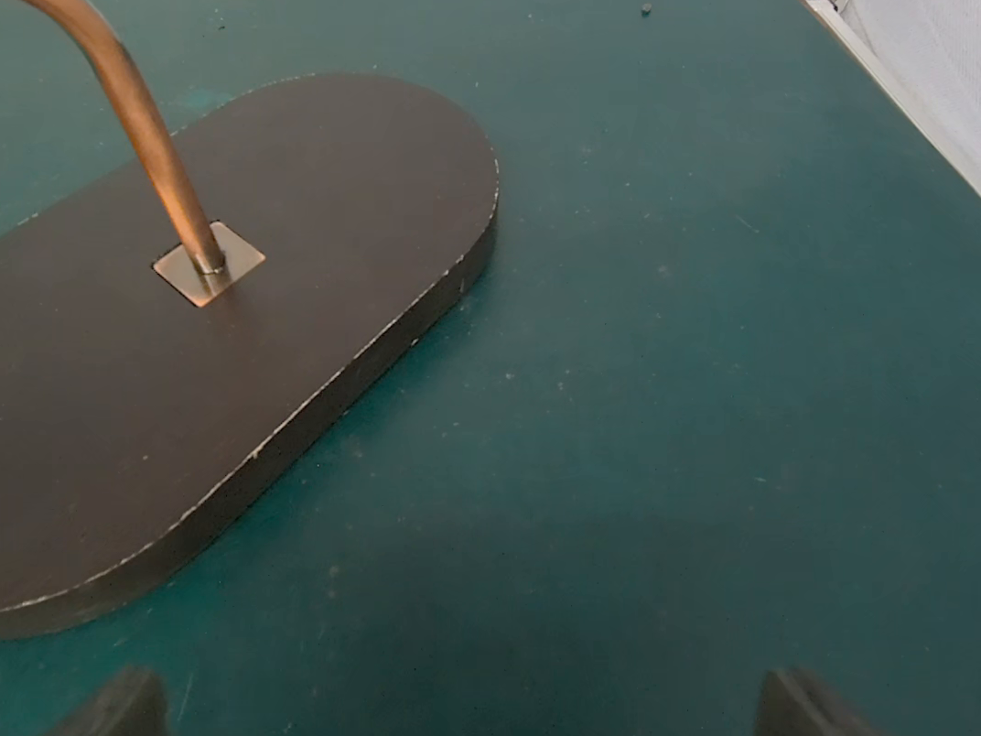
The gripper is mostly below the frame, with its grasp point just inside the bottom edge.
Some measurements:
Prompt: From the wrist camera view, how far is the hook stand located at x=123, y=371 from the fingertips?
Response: 13.2 cm

